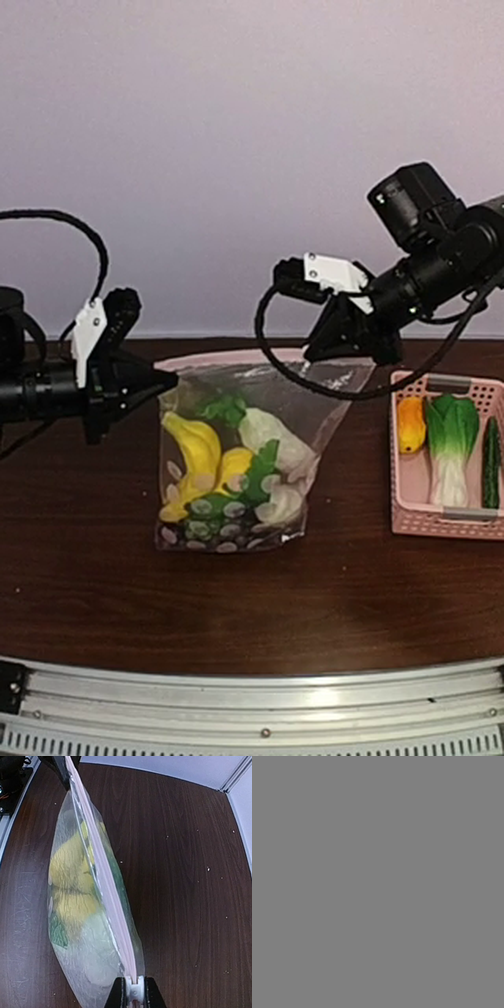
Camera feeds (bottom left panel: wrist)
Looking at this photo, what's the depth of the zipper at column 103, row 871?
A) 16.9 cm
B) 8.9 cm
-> B
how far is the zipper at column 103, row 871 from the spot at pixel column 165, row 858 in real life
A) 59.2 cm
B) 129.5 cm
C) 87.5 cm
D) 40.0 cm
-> D
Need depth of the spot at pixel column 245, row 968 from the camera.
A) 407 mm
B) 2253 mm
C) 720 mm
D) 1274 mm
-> A
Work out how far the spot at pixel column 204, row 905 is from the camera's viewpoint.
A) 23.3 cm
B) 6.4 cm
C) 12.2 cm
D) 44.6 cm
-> D
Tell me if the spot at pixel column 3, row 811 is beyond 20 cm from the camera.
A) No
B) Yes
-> B
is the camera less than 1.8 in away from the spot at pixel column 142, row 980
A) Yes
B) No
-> B
